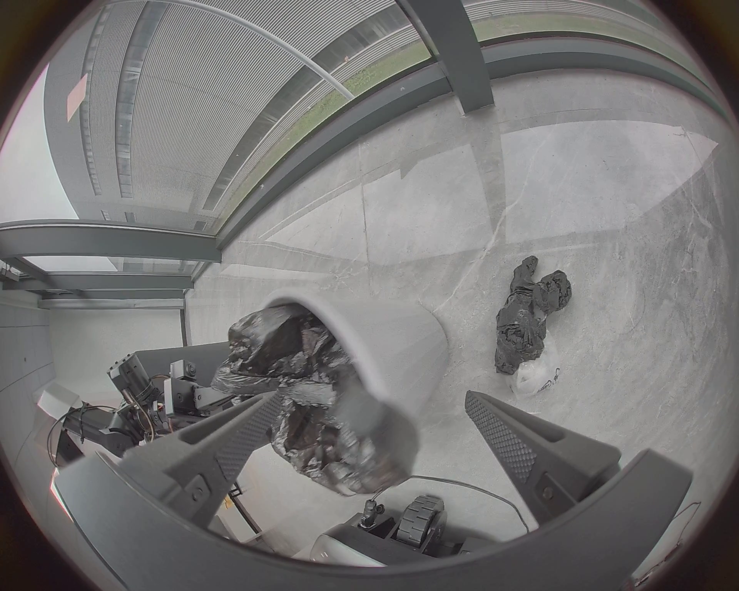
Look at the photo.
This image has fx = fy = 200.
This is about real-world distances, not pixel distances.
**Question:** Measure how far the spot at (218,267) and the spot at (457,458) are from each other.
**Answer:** Roughly 1.562 m

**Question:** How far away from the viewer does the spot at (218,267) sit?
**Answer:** Roughly 1.156 m

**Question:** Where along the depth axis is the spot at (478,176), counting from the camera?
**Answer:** Roughly 0.284 m

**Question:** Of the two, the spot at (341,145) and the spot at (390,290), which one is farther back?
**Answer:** The spot at (341,145)

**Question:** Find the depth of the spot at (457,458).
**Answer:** Roughly 0.304 m

